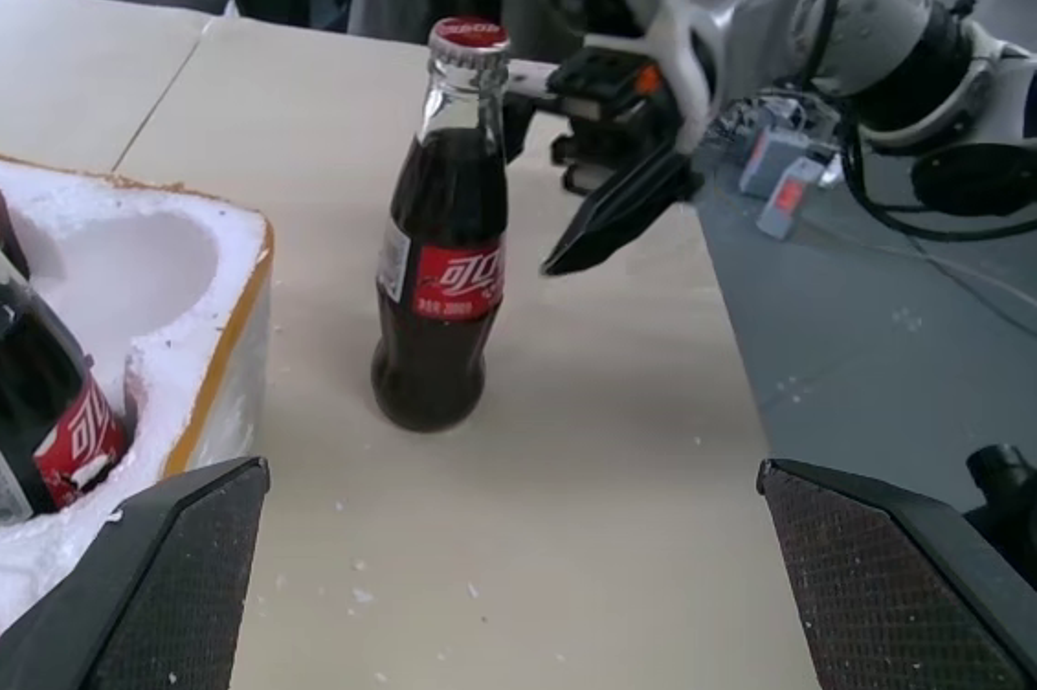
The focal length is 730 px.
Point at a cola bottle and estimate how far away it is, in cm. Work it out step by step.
Position in the image: (439, 274)
Opposite edges: (429, 429), (458, 19)
Apparent size = √((458 - 429)² + (429 - 19)²) = 411 px
True size ≈ 17.1 cm
Depth = focal length × true size / apparent size = 730 × 17.1 / 411 = 30.4 cm
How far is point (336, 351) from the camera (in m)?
0.376
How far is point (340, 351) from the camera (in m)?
0.376
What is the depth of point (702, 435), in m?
0.372
